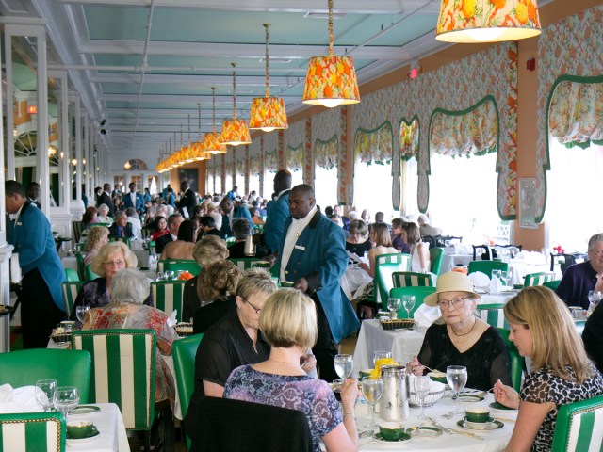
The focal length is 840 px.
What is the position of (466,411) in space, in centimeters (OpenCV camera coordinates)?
(63, 70, 321)

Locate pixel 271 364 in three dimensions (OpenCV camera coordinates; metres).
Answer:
(-0.10, 0.46, 2.78)

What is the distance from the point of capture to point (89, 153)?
86.9 feet

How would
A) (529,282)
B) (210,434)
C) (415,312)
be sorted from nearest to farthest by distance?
1. (210,434)
2. (415,312)
3. (529,282)

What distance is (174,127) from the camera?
31.0 meters

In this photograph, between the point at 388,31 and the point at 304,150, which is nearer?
the point at 388,31

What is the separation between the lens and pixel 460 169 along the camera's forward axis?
1298cm

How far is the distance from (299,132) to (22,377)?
18903 millimetres

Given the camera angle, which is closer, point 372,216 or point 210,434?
point 210,434

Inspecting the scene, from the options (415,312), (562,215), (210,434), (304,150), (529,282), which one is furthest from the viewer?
(304,150)

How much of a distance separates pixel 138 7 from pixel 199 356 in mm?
7817

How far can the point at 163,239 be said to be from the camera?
1030 cm

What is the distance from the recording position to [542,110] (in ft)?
32.7

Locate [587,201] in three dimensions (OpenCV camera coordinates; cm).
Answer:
(334, -28, 986)

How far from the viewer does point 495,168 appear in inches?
447

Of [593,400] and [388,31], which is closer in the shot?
[593,400]

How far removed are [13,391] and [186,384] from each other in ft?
3.43

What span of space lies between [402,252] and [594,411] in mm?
6830

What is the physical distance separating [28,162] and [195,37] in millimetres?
5598

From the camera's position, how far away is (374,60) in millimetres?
15344

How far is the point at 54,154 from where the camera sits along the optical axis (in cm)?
1986

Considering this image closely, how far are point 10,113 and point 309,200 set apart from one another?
5.47 m

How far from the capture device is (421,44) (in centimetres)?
1322
